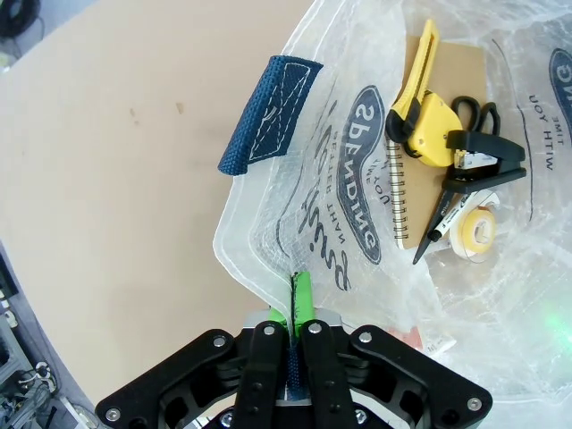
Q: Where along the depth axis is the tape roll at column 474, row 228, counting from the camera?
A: About 10.9 inches from the camera.
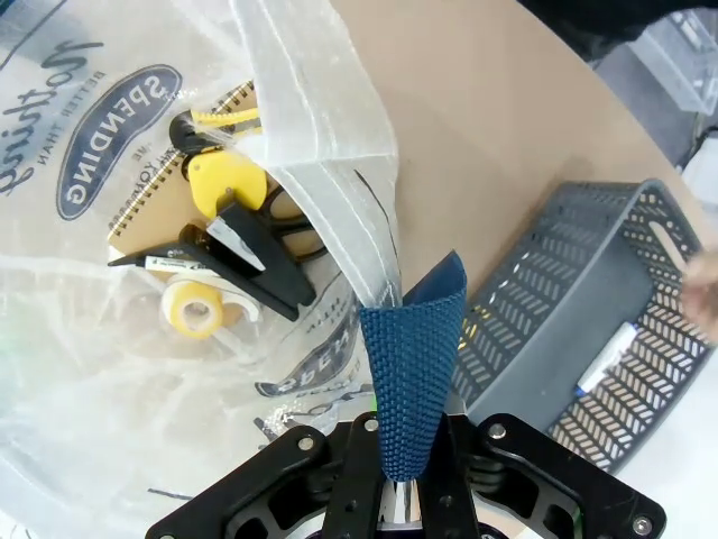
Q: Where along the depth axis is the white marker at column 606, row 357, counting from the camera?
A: About 17.2 inches from the camera.
